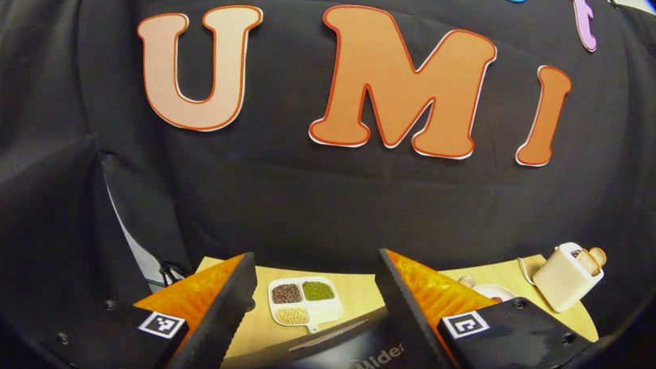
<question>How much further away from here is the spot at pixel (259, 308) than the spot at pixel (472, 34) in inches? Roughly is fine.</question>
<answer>5 inches</answer>
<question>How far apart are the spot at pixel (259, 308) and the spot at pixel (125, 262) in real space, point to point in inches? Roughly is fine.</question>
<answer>24 inches</answer>
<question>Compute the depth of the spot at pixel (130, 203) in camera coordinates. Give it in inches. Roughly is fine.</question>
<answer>26 inches</answer>
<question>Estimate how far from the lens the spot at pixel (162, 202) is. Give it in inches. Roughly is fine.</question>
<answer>28 inches</answer>
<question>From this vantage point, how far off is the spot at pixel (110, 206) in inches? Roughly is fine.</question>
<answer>24 inches</answer>
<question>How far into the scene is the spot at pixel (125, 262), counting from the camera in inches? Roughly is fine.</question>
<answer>27 inches</answer>
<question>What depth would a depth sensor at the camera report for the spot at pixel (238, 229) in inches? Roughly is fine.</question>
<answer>26 inches</answer>
